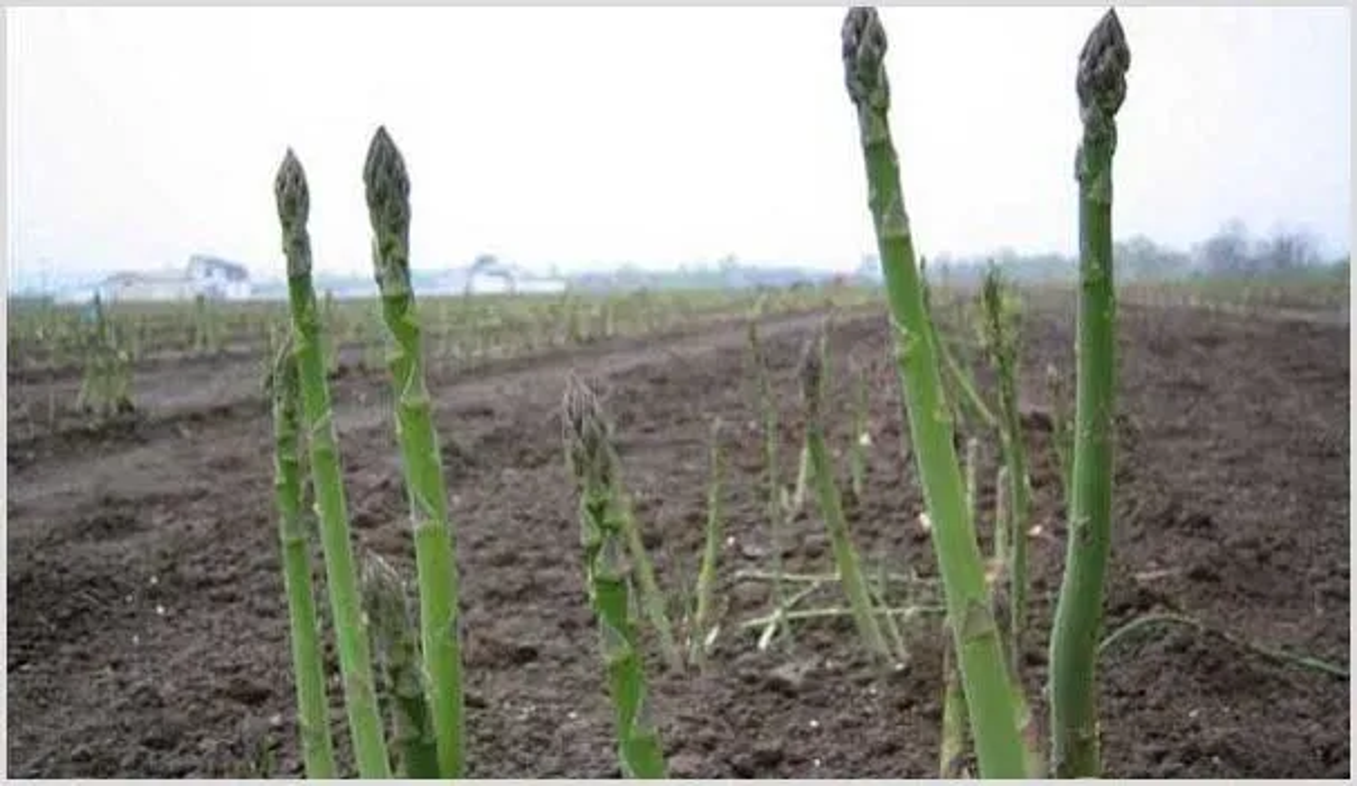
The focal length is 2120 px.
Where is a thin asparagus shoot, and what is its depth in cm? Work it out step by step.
Position in the image: (771, 460)
Opposite edges: (757, 303), (789, 639)
Apparent span = sqrt((789 - 757)**2 + (639 - 303)**2) = 338 px
Actual span ~ 23.5 cm
Depth = focal length * actual span / apparent span = 2120 * 23.5 / 338 = 147.4 cm
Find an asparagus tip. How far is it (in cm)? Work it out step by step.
Position in the image: (811, 375)
Opposite edges: (811, 417), (816, 334)
Apparent span = sqrt((816 - 811)**2 + (417 - 334)**2) = 83 px
Actual span ~ 5.1 cm
Depth = focal length * actual span / apparent span = 2120 * 5.1 / 83 = 130.3 cm
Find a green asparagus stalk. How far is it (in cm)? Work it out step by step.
Position in the image: (1013, 457)
Opposite edges: (990, 265), (1017, 677)
Apparent span = sqrt((1017 - 990)**2 + (677 - 265)**2) = 413 px
Actual span ~ 21.0 cm
Depth = focal length * actual span / apparent span = 2120 * 21.0 / 413 = 107.8 cm
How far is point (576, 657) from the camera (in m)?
1.384
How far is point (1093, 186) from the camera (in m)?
0.918
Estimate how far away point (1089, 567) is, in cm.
94.7
